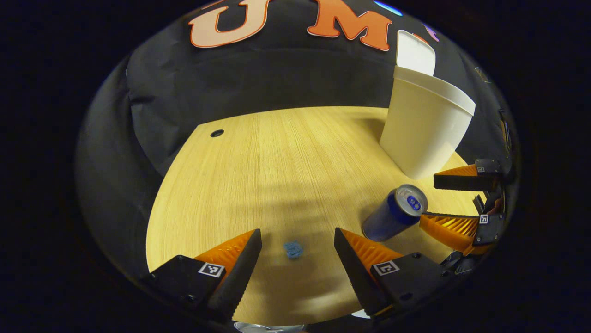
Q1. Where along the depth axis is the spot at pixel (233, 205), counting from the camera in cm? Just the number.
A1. 23.8

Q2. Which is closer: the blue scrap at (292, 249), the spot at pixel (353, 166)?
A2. blue scrap at (292, 249)

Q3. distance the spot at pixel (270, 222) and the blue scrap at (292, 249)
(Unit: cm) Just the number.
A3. 6.1

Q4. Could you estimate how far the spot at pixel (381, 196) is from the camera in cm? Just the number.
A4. 24.4

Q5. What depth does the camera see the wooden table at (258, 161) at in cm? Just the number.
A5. 31.8

